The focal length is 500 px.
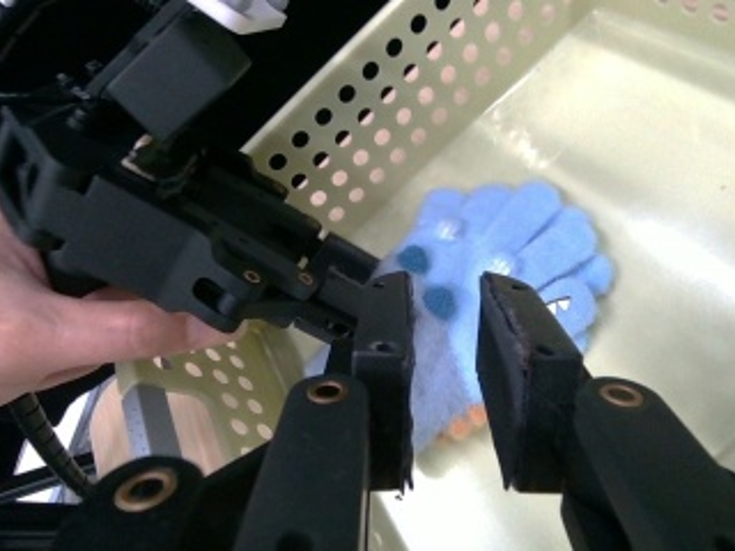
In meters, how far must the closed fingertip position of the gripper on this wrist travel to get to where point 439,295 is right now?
0.097

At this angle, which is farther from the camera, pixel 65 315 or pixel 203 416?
pixel 203 416

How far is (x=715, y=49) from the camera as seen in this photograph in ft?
0.692

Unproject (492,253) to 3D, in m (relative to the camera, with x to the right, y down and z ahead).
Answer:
(0.053, -0.009, 0.210)

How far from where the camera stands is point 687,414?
0.544ft

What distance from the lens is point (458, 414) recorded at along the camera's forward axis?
7.61 inches

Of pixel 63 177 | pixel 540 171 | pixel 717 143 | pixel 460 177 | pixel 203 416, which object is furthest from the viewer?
pixel 203 416

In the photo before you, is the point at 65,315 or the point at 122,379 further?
the point at 122,379

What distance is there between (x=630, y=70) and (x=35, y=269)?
10.27 inches

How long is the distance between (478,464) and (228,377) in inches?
4.93

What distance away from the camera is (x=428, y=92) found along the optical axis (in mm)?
251

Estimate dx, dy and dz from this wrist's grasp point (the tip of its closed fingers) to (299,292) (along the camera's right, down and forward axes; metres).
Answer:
(-0.036, -0.001, 0.047)

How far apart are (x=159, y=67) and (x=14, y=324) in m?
0.084

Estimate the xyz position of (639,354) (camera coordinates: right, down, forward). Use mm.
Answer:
(103, 30, 183)

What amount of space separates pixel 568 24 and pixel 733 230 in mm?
144

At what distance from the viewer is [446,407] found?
0.193 meters

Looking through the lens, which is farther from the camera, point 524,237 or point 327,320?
point 524,237

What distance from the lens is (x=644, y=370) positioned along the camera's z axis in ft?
0.588

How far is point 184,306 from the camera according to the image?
0.471ft

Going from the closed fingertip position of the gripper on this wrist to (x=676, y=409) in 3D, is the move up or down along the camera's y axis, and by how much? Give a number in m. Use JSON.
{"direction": "down", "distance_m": 0.041}

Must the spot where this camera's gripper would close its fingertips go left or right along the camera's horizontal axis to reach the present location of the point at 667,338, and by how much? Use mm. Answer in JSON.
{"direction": "right", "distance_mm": 97}

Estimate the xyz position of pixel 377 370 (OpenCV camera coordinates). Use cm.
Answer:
(0.2, 1.4, 7.2)

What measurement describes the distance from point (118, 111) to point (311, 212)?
0.122m

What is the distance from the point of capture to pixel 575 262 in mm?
196

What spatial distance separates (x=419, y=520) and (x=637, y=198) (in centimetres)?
16.4

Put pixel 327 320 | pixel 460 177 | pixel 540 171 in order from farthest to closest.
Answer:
pixel 460 177 > pixel 540 171 > pixel 327 320

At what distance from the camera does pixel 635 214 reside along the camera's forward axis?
0.205 meters
